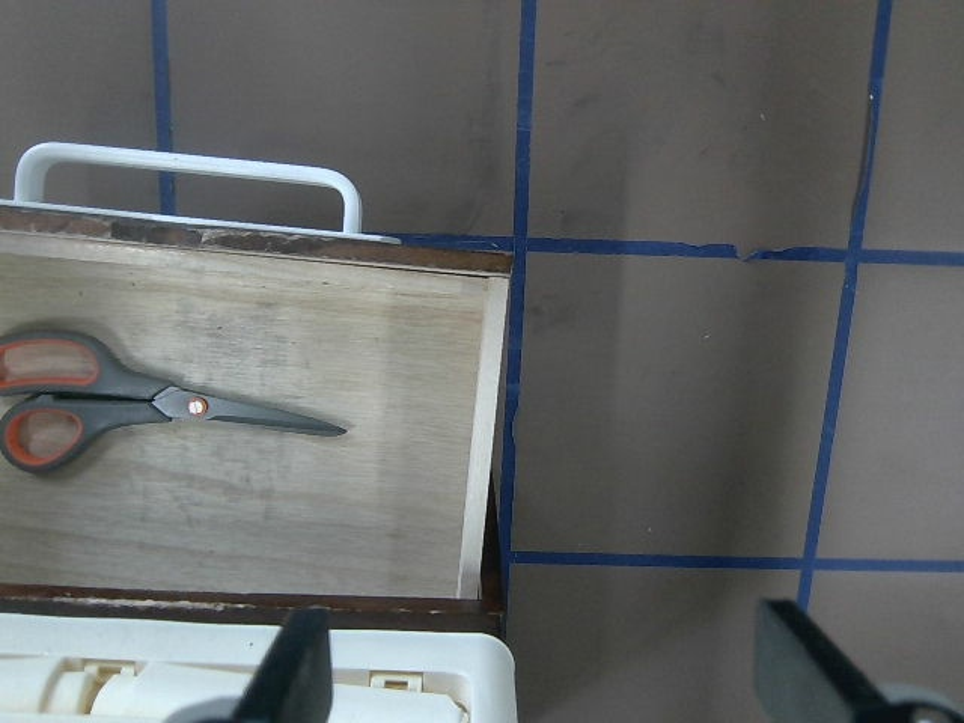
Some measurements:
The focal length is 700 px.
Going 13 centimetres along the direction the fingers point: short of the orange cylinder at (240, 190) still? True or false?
I don't see any orange cylinder in this image.
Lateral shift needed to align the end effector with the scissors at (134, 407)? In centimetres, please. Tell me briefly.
Roughly 19.8 centimetres to the left.
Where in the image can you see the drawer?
(484, 439)
